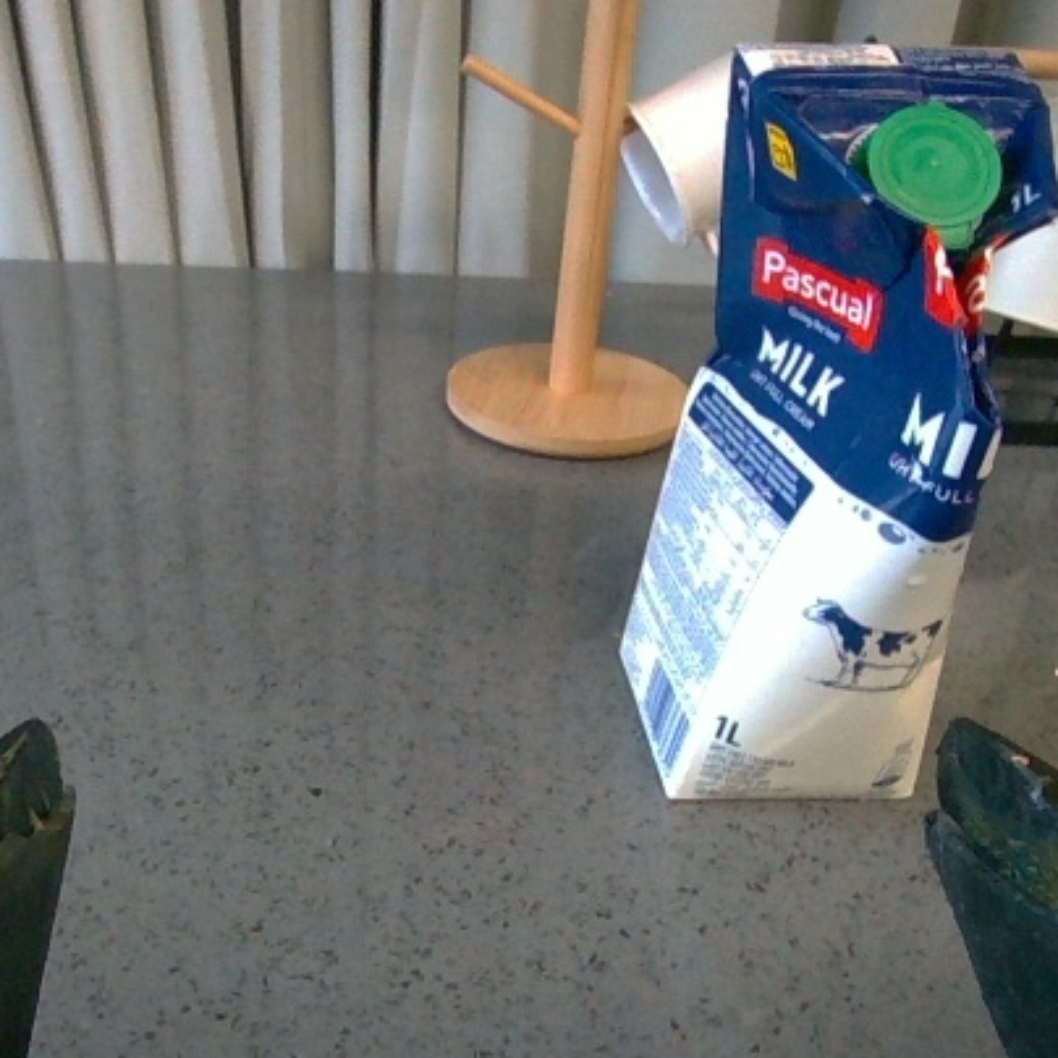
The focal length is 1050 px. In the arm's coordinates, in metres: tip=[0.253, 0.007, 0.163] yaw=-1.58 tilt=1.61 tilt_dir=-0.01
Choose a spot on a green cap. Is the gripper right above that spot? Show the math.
Green cap: at (930, 161)
Where the gripper would land: below the picture
Gap right in the picture: about 0.109 m
Gap up in the picture: about 0.154 m
Picture right, in the arm's axes = (cos(yaw), sin(yaw)) = (cos(-1.58), sin(-1.58)) = (-0.009, -1.000)
Picture up, in the arm's axes = (-sin(yaw), cos(yaw)) = (1.000, -0.009)
Move = gap right * picture right + gap up * picture up = 0.109 * (-0.009, -1.000) + 0.154 * (1.000, -0.009) = (0.153, -0.110) m
New position = tip + move = (0.253, 0.007) + (0.153, -0.110) = (0.406, -0.103) m
Length of the move = sqrt(0.153^2 + (-0.110)^2) = 0.188 m
Lined up (within 0.02 m)? 0.188 >= 0.02, so no
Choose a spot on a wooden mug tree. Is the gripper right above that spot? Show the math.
Wooden mug tree: at (564, 396)
Where the gripper would land: below the picture
Gap right in the picture: about 0.088 m
Gap up in the picture: about 0.421 m
Picture right, in the arm's axes = (cos(yaw), sin(yaw)) = (cos(-1.58), sin(-1.58)) = (-0.009, -1.000)
Picture up, in the arm's axes = (-sin(yaw), cos(yaw)) = (1.000, -0.009)
Move = gap right * picture right + gap up * picture up = 0.088 * (-0.009, -1.000) + 0.421 * (1.000, -0.009) = (0.420, -0.092) m
New position = tip + move = (0.253, 0.007) + (0.420, -0.092) = (0.673, -0.085) m
Length of the move = sqrt(0.420^2 + (-0.092)^2) = 0.430 m
Lined up (within 0.02 m)? 0.430 >= 0.02, so no
